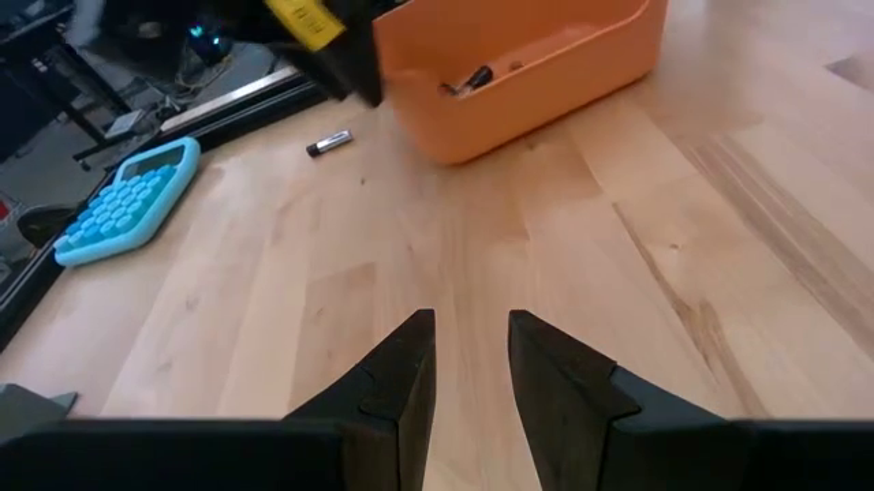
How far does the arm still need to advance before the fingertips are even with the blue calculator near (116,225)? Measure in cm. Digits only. 27.7
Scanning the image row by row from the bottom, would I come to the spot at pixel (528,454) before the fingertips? Yes.
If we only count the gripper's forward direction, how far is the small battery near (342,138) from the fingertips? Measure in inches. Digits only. 12.2
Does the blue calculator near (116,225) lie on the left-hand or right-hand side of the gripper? left
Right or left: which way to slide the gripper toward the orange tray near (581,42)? right
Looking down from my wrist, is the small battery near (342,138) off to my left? Yes.
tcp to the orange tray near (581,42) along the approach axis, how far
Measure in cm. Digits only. 19.9
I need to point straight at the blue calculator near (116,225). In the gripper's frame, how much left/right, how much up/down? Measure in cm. 30.0 to the left, 5.7 down
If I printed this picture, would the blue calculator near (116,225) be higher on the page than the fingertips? Yes.
